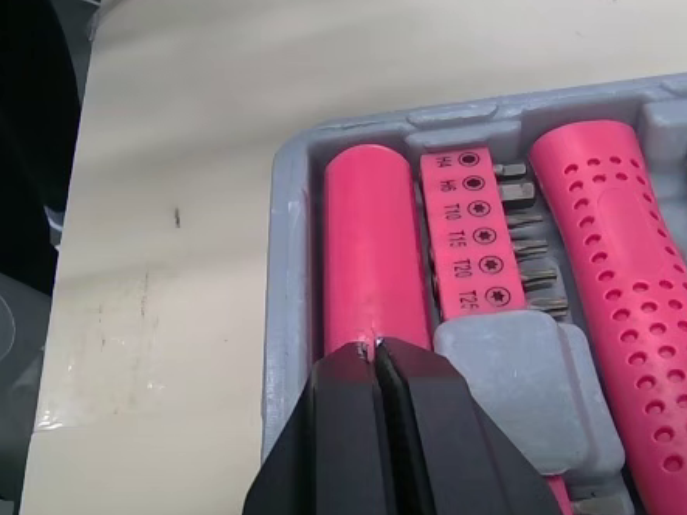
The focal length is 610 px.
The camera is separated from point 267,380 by 10.8 centimetres.
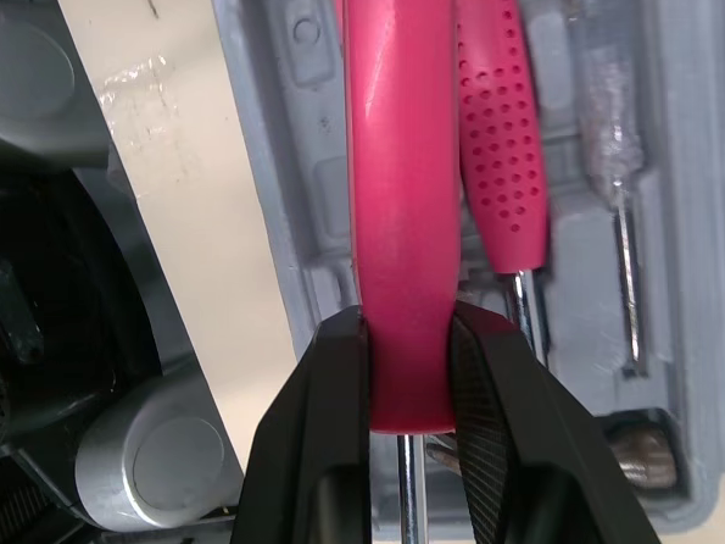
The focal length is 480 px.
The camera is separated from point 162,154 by 17.4 centimetres.
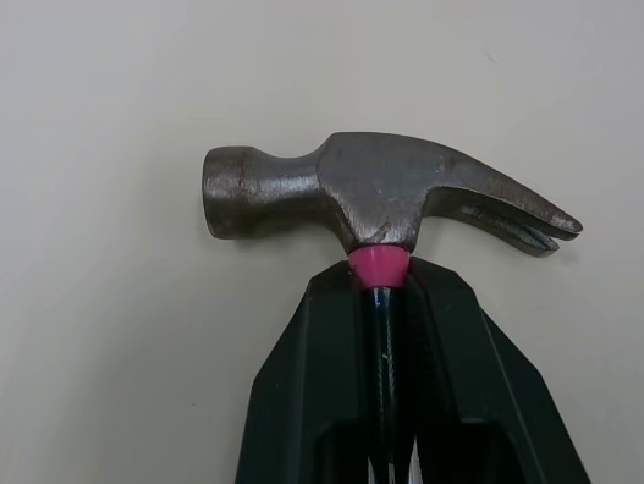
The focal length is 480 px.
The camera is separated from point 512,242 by 10.1 centimetres.
